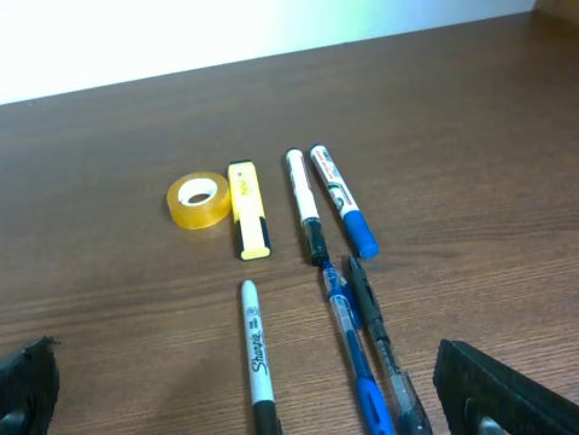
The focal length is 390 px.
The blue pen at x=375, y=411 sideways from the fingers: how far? right by 6.6 cm
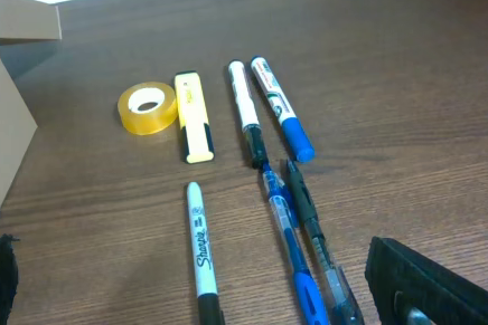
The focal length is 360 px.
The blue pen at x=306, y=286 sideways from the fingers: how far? right by 6.5 cm
